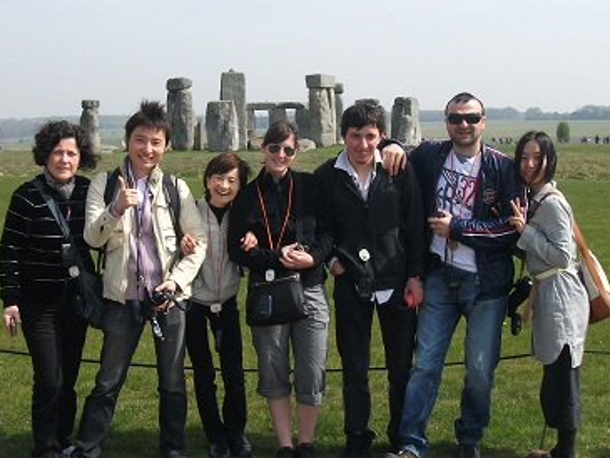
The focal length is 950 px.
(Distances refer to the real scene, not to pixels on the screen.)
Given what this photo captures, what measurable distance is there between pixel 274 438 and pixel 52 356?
1.73 m

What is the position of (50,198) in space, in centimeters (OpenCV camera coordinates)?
(-162, -20, 608)

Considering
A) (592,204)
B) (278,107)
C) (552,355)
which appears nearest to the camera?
(552,355)

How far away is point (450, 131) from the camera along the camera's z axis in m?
6.12

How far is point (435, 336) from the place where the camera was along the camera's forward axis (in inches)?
242

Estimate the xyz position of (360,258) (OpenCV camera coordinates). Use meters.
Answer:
(0.36, 0.19, 6.11)

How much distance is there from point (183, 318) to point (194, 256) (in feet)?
1.35

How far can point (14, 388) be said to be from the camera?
320 inches

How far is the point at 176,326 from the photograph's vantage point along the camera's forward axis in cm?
617

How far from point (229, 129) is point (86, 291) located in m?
27.9

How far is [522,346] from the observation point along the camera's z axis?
9753 mm

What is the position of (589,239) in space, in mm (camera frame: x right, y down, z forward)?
(4941, 189, 16420)

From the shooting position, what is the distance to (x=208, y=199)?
6465 millimetres

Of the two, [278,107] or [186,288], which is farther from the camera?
[278,107]

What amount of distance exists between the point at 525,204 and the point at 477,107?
70cm

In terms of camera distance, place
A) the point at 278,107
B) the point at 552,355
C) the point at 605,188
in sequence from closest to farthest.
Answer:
the point at 552,355, the point at 605,188, the point at 278,107

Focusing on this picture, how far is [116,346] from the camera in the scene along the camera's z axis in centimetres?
612

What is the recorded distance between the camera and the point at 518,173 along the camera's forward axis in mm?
6079

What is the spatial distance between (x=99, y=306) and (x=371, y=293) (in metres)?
1.73

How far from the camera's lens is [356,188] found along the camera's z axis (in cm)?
619

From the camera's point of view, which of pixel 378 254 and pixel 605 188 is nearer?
pixel 378 254

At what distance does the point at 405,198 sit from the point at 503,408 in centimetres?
219

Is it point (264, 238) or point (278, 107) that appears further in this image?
point (278, 107)
